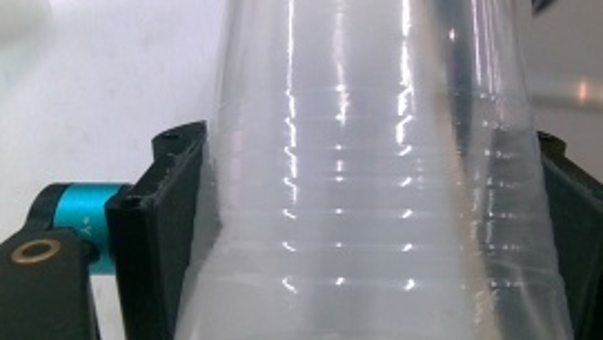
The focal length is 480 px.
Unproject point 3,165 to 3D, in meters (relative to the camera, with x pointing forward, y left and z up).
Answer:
(0.300, 0.185, 0.003)

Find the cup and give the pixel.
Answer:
(381, 141)

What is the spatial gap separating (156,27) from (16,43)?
0.11 metres

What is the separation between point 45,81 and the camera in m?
0.35

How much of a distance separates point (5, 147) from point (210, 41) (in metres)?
0.17

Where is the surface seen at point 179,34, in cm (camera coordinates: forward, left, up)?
(39.6, 10.1, 11.3)

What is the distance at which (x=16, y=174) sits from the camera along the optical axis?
29.5cm

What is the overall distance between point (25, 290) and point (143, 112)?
288mm

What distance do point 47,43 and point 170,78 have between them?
113 mm

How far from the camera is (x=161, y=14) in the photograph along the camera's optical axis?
415 mm

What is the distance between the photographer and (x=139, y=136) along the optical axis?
0.32 meters

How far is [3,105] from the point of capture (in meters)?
0.34

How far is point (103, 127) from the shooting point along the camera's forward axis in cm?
32.4

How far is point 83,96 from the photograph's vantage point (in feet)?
1.13

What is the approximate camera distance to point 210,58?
1.224 ft
